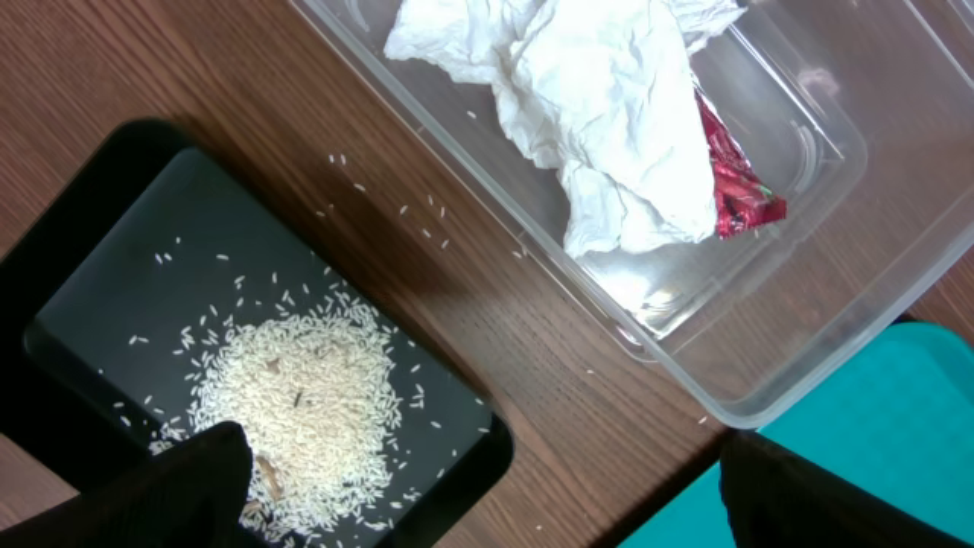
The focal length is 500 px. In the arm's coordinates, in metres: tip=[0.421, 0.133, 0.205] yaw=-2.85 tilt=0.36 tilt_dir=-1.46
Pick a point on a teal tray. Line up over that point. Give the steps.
Teal tray: pixel (880, 425)
Spot straight below the gripper: (464, 295)
Offset right in the image ~ 0.275 m
Offset up in the image ~ -0.088 m
Image right, in the arm's axes = (cos(yaw), sin(yaw)) = (cos(-2.85), sin(-2.85)) = (-0.958, -0.287)
Image up, in the arm's axes = (-sin(yaw), cos(yaw)) = (0.287, -0.958)
Move = offset right * image right + offset up * image up = 0.275 * (-0.958, -0.287) + (-0.088) * (0.287, -0.958) = (-0.289, 0.005) m
Target = tip + move = (0.421, 0.133) + (-0.289, 0.005) = (0.132, 0.138) m
Distance to move = sqrt((-0.289)**2 + 0.005**2) = 0.289 m
Lined up to begin with (within 0.02 m)? 0.289 >= 0.02, so no
